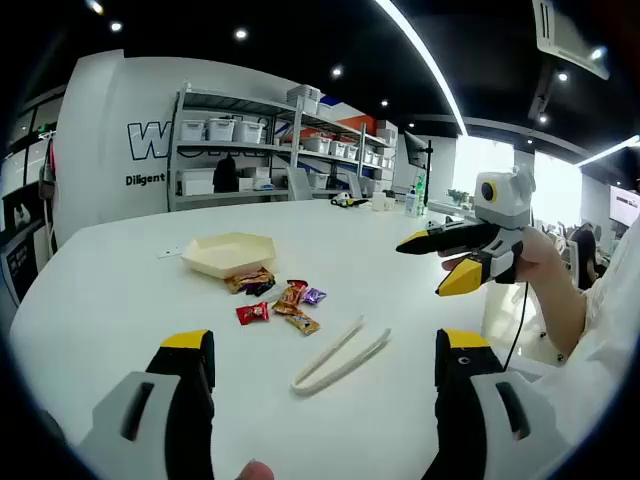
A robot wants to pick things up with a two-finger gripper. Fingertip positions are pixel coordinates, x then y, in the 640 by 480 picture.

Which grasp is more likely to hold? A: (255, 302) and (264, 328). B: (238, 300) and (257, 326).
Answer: A

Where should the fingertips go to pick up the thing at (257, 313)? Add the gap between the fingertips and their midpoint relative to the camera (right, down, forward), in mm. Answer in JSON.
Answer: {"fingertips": [[251, 303], [257, 325]], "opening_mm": 50, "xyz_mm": [-95, 100, 262]}

